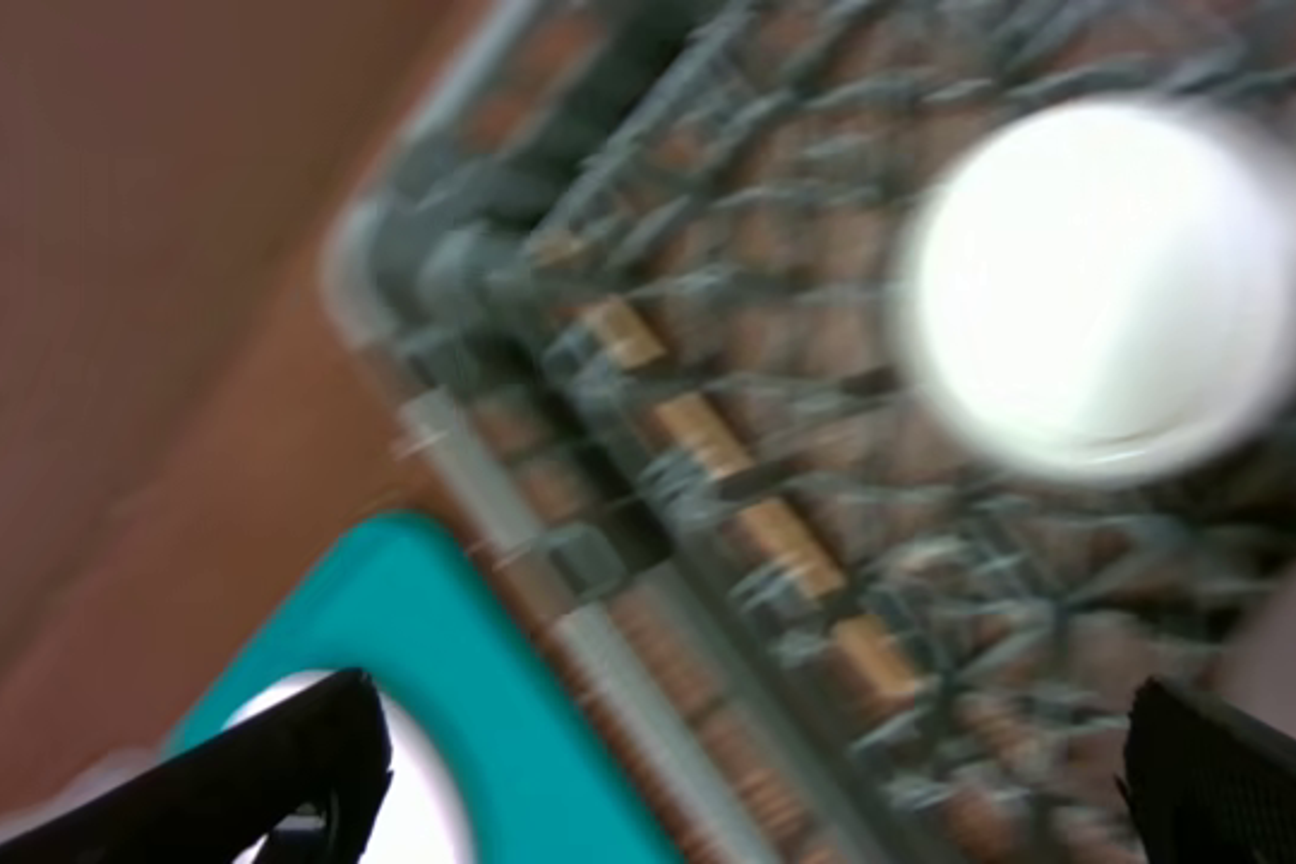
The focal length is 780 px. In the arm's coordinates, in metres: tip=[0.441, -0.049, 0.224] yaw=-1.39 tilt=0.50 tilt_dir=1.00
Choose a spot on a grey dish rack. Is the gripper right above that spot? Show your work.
Grey dish rack: at (613, 241)
Going straight down, the gripper lands at: (968, 468)
Gap right in the image: about -0.156 m
Gap up in the image: about 0.093 m
Image right, in the arm's axes = (cos(yaw), sin(yaw)) = (cos(-1.39), sin(-1.39)) = (0.180, -0.984)
Image up, in the arm's axes = (-sin(yaw), cos(yaw)) = (0.984, 0.180)
Move = gap right * image right + gap up * image up = -0.156 * (0.180, -0.984) + 0.093 * (0.984, 0.180) = (0.063, 0.170) m
Goal = tip + move = (0.441, -0.049) + (0.063, 0.170) = (0.504, 0.121) m
Distance to move = sqrt(0.063^2 + 0.170^2) = 0.181 m
Lined up (within 0.02 m)? 0.181 >= 0.02, so no
